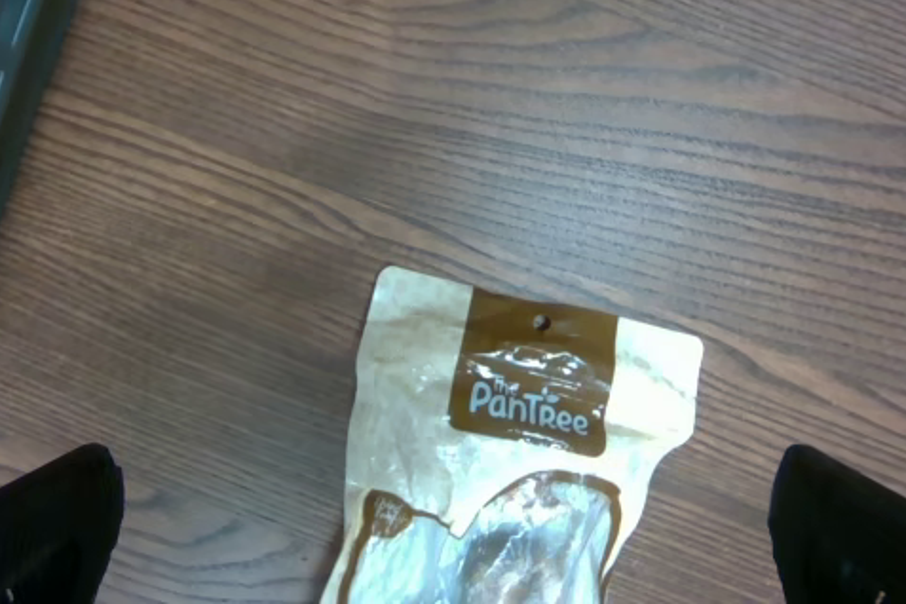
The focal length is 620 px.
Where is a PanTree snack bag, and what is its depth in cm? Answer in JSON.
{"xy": [525, 397], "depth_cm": 26.7}
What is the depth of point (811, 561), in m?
0.084
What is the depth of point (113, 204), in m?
0.287
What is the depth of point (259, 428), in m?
0.291
